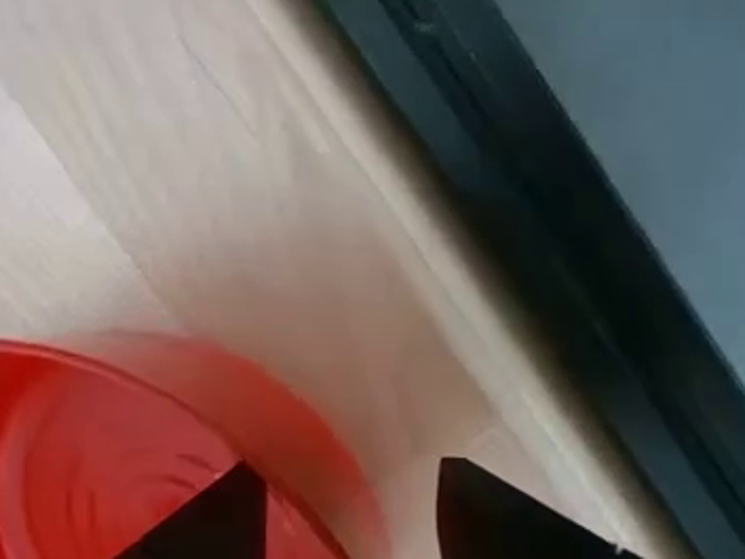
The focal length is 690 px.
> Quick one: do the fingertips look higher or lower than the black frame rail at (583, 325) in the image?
lower
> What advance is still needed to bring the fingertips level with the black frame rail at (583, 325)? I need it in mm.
17 millimeters
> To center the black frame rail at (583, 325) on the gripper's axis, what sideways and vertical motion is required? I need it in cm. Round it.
right: 4 centimeters, up: 2 centimeters
